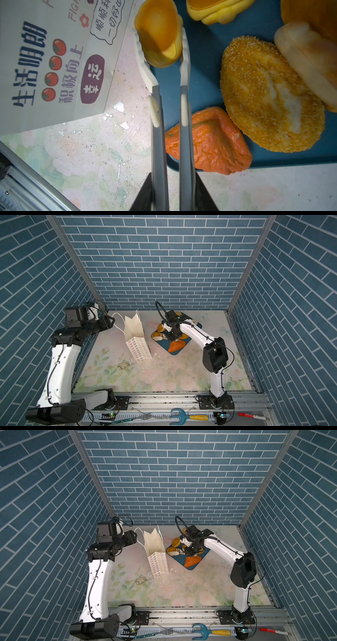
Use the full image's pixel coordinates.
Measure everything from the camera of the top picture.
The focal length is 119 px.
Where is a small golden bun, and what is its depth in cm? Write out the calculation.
Position in the image: (158, 32)
Endpoints: (138, 34), (182, 34)
Apparent span = 182 - 138 = 44 px
Physical span ~ 4.7 cm
Distance = focal length * physical span / apparent span = 119 * 4.7 / 44 = 12.7 cm
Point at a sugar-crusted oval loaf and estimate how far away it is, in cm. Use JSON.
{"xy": [270, 98], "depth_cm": 12.9}
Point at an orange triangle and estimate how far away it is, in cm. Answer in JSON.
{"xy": [209, 142], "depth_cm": 15.9}
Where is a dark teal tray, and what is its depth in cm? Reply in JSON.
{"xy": [204, 55], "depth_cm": 18.7}
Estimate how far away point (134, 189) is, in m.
0.249
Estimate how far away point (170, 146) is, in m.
0.186
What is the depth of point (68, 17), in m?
0.120
